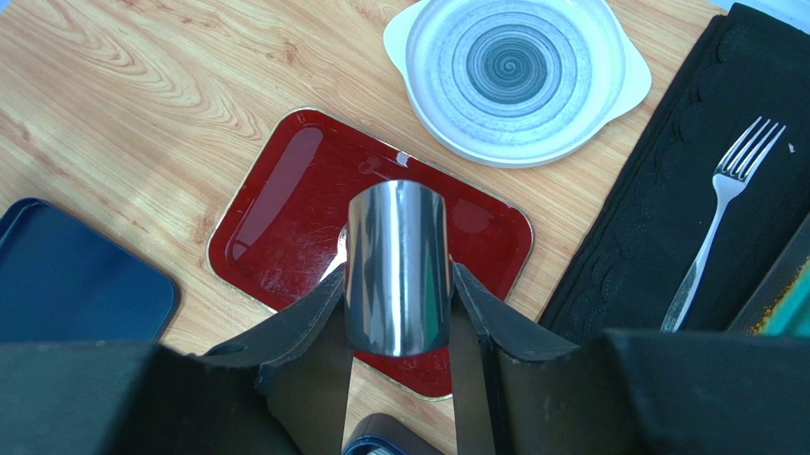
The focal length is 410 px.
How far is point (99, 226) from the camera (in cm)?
37.2
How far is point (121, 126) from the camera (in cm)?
38.6
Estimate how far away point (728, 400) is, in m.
0.031
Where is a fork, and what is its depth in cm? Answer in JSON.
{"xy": [741, 162], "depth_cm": 32.9}
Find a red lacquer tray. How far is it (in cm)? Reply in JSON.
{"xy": [321, 162], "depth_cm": 36.2}
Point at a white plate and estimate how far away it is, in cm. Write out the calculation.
Location: (524, 70)
Edges: (405, 83), (650, 83)
Apparent size = 650 - 405 = 245 px
True size ≈ 20.0 cm
Distance = focal length × true size / apparent size = 410 × 20.0 / 245 = 33.5 cm
